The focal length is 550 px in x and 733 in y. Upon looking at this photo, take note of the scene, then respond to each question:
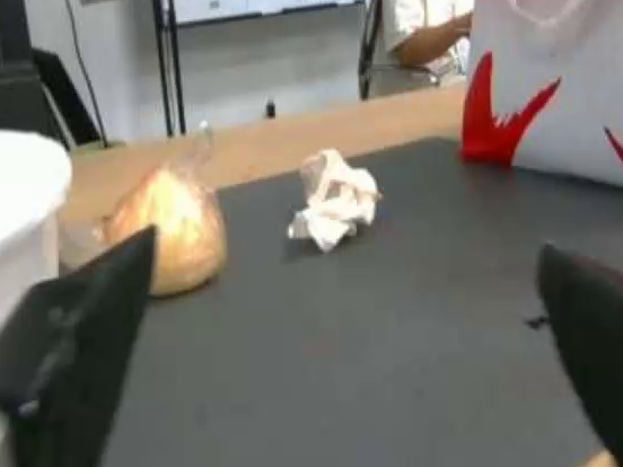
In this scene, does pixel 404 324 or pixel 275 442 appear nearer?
pixel 275 442

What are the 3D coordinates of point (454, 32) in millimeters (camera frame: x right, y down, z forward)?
(527, -557, 2061)

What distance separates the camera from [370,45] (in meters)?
2.40

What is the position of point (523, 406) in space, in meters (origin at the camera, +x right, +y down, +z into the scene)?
(0.095, 0.059, 0.245)

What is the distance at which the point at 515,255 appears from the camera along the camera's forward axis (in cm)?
37.8

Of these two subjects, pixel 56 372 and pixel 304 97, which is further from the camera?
pixel 304 97

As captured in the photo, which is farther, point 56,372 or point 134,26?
point 134,26

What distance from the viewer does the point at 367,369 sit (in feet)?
0.91

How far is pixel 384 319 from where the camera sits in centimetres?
31.6

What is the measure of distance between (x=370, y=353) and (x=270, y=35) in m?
3.06

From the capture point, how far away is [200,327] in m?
0.32

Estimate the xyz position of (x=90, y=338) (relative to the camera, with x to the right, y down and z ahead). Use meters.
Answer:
(-0.038, 0.014, 0.092)

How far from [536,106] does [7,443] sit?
0.49 meters

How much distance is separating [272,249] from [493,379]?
0.19 meters

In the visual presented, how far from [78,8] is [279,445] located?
2.76 m

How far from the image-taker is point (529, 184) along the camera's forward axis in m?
0.50

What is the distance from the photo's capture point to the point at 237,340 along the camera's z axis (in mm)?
305

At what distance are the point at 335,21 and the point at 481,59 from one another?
3002 mm

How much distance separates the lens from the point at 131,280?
0.11 meters

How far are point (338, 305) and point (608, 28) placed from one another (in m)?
0.26

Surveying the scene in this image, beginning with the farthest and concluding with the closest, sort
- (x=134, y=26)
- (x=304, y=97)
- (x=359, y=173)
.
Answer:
(x=304, y=97) → (x=134, y=26) → (x=359, y=173)

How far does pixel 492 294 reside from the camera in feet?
1.09

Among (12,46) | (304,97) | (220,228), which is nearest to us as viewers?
(220,228)
